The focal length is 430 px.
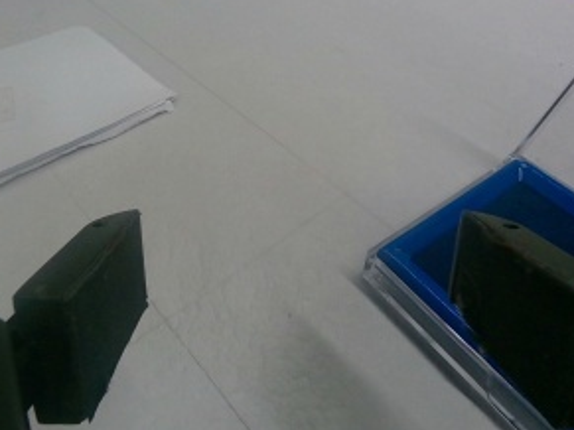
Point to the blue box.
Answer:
(523,221)

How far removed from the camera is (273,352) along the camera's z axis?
0.459 feet

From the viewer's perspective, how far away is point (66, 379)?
6.4 cm

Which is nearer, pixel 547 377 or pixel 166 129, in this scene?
pixel 547 377

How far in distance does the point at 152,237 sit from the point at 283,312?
59 millimetres

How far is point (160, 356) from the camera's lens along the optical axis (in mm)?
136

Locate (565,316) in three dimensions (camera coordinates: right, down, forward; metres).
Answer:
(0.043, 0.016, 0.069)

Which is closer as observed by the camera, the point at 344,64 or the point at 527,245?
the point at 527,245

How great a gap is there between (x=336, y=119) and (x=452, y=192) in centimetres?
6.7

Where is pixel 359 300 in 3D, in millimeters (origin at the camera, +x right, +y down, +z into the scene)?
(26, 31, 155)

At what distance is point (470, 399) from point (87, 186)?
165 mm

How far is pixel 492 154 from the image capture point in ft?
0.690

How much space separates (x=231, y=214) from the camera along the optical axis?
0.176m

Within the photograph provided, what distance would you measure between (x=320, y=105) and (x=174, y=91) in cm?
7.9

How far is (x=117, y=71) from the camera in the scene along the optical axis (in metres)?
0.231

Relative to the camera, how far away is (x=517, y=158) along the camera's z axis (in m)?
0.182

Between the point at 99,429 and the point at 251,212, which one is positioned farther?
the point at 251,212

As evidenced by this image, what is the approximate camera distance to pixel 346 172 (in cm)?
19.6
